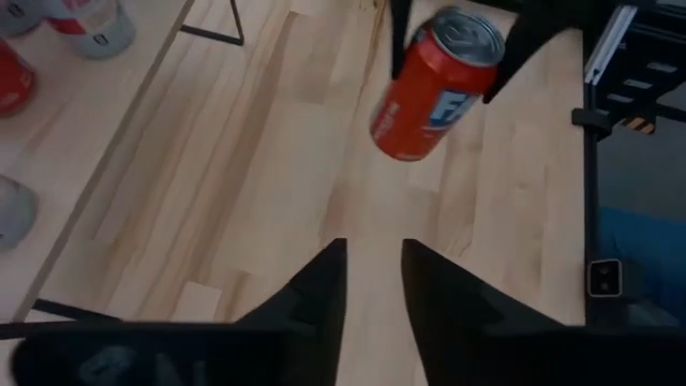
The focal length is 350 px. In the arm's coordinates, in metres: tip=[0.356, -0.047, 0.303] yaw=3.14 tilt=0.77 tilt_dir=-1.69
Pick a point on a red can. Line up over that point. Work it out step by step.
Red can: at (17, 74)
Going straight down, the gripper lands at: (325, 322)
Offset right in the image ≈ -0.258 m
Offset up in the image ≈ 0.173 m
Image right, in the arm's axes = (cos(yaw), sin(yaw)) = (cos(3.14), sin(3.14)) = (-1.000, 0.002)
Image up, in the arm's axes = (-sin(yaw), cos(yaw)) = (-0.002, -1.000)
Move = offset right × image right + offset up × image up = -0.258 × (-1.000, 0.002) + 0.173 × (-0.002, -1.000) = (0.258, -0.174) m
Target = tip + move = (0.356, -0.047) + (0.258, -0.174) = (0.614, -0.221) m
Length of the move = √(0.258² + (-0.174)²) = 0.311 m
Lined up already (within 0.02 m)? 0.311 ≥ 0.02, so no
